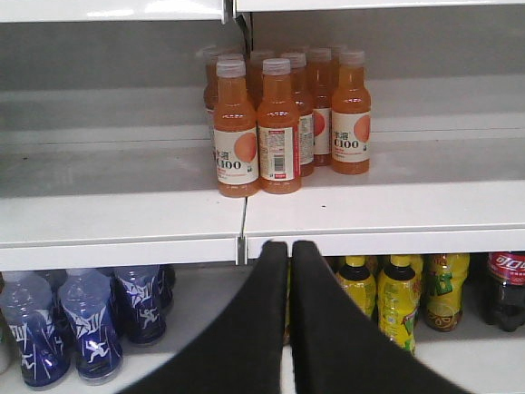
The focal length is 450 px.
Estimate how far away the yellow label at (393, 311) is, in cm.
68.1
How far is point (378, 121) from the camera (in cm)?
88.5
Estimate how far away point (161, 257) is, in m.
0.572
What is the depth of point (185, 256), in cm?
57.4
